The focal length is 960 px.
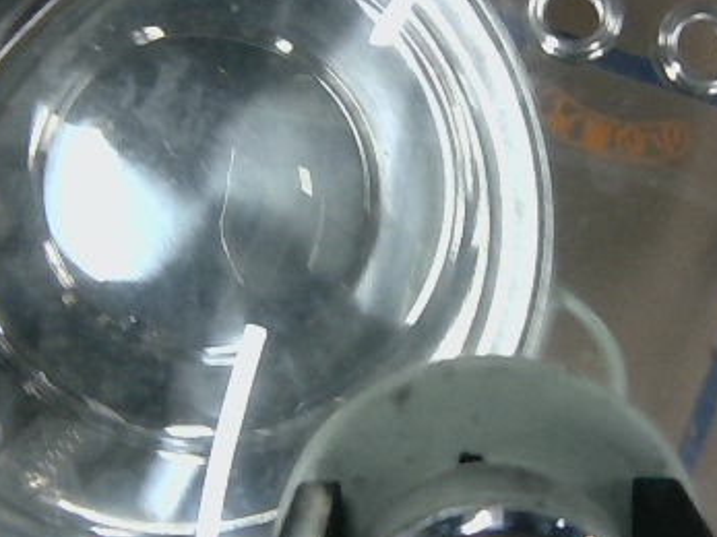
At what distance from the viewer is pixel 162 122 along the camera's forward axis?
317mm

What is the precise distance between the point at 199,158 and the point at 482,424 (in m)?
0.191

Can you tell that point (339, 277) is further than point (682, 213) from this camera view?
No

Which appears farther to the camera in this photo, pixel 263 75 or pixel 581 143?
pixel 581 143

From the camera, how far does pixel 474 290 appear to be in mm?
315

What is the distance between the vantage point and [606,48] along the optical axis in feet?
1.280

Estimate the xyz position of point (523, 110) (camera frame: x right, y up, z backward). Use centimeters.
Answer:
(4.9, 4.6, -27.8)

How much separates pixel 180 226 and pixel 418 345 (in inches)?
3.54

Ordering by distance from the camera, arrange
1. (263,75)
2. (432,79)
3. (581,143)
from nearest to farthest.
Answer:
(432,79), (263,75), (581,143)

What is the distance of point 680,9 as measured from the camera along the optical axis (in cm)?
38.5

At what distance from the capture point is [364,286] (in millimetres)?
330

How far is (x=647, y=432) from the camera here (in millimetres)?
156

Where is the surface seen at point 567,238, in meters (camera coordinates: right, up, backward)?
(0.089, 0.013, -0.408)

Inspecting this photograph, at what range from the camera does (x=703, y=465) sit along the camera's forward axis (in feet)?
1.399

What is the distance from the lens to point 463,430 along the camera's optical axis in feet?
0.505

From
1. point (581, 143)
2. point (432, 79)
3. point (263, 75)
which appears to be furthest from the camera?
point (581, 143)

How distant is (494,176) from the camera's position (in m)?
0.296

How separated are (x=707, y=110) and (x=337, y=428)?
294mm

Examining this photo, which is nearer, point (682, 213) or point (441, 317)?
point (441, 317)

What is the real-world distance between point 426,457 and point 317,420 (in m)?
0.184

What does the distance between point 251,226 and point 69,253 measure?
58mm

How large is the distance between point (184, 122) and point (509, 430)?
0.646ft

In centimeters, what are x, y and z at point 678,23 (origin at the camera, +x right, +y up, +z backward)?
(13.3, 10.1, -38.6)
